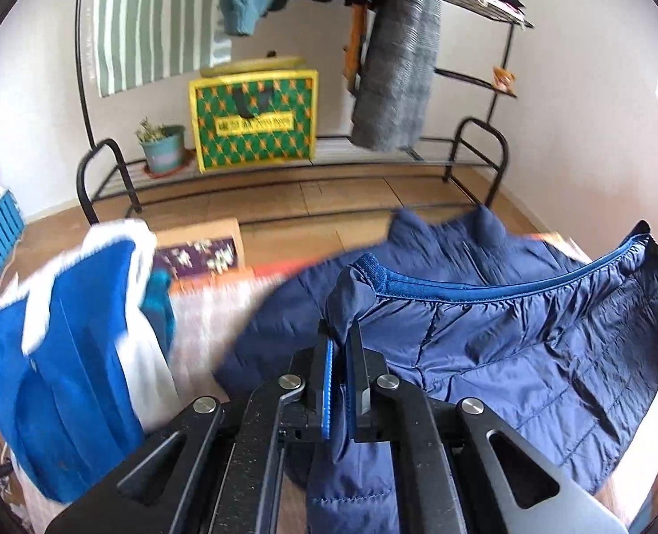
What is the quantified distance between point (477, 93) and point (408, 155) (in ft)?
2.385

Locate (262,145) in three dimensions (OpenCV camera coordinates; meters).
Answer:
(-0.180, -0.325, 0.675)

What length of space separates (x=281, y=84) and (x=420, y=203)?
0.718m

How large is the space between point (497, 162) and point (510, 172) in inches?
4.34

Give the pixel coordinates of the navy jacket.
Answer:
[535,328]

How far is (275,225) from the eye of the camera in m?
0.907

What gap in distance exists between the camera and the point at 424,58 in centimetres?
53.2

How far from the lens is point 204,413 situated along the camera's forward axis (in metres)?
0.063

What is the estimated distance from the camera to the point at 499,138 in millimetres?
818

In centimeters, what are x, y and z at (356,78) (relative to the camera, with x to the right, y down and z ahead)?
(7.0, -49.8, 60.3)

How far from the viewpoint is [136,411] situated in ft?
0.477

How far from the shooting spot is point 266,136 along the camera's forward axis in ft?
2.157

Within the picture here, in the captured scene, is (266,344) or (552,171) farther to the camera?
(552,171)

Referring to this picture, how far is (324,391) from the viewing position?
7.8cm

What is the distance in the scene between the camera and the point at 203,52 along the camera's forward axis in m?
0.487

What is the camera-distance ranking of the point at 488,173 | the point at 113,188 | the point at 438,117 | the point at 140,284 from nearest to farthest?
the point at 140,284 < the point at 113,188 < the point at 438,117 < the point at 488,173

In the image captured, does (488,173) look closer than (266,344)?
No

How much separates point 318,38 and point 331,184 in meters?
0.592
